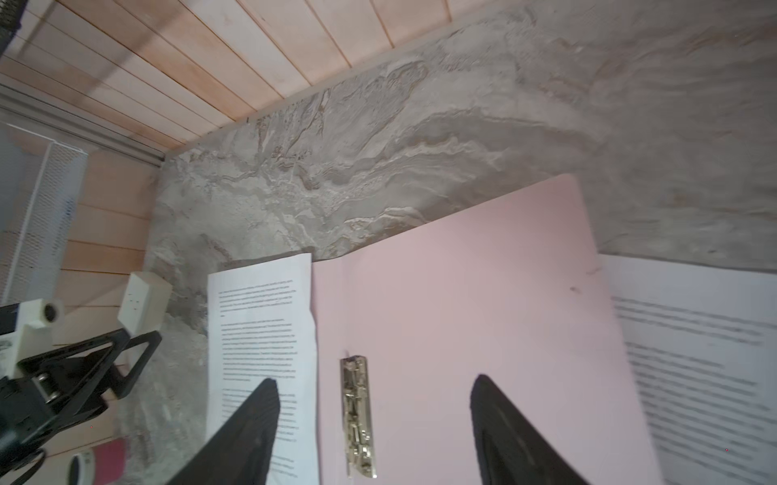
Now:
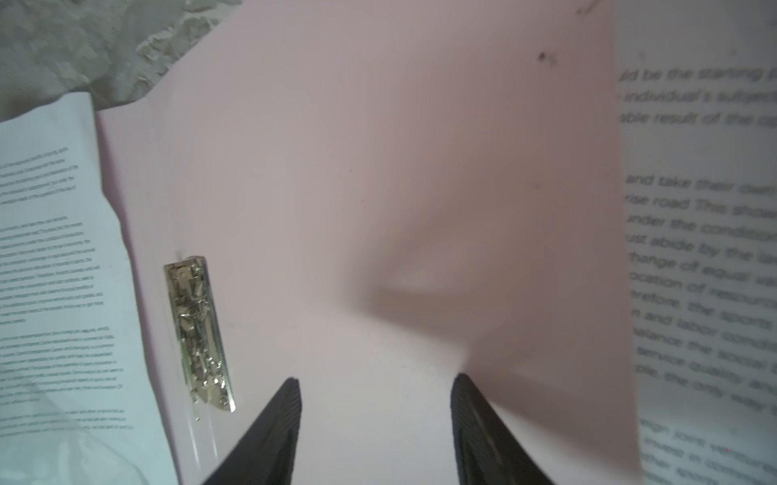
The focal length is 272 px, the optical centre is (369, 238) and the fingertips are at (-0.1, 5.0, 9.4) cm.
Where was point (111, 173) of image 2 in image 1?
[314, 298]
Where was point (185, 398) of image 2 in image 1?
[339, 458]
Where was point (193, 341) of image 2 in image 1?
[351, 416]
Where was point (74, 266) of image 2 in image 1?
[282, 350]
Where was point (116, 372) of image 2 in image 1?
[294, 428]
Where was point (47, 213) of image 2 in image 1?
[273, 315]
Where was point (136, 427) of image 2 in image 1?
[299, 476]
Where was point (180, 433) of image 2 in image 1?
[328, 482]
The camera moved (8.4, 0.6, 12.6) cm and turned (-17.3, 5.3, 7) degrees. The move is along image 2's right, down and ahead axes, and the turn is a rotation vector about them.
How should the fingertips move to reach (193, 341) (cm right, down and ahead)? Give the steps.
In image 1: (351, 416)
Lens distortion: small
Without the rotation = (351, 416) rotated by (17.3, -5.3, -7) degrees = (344, 318)
Shift in x = 344 − 193 = 151 px
Pixels from centre = 344 − 369 = -25 px
Depth = (focal length × move right − pixels from centre × move ahead) ÷ shift = (272 × 8.4 − (-25) × 12.6) ÷ 151 = (2284.8 − (-315)) ÷ 151 = 2599.8 ÷ 151 = 17.2 cm
Right of the camera ≈ -11.1 cm
Down from the camera ≈ 6.1 cm
From the fingertips = (right, down, depth) − fingertips = (-11.1, 6.1, 17.2) − (-0.1, 5.0, 9.4) = (-11.0, 1.1, 7.8) cm
Would closing now pinch that exact spot? no
